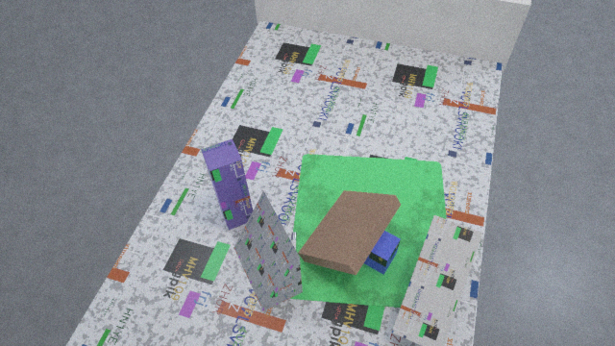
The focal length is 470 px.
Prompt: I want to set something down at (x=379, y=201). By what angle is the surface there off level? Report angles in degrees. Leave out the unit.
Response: 33

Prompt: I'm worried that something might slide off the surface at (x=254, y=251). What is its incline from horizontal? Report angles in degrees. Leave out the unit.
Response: 61

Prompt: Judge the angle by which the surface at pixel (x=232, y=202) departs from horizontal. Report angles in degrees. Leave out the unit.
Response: 90

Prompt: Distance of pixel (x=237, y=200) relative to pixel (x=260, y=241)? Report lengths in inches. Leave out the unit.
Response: 3.7

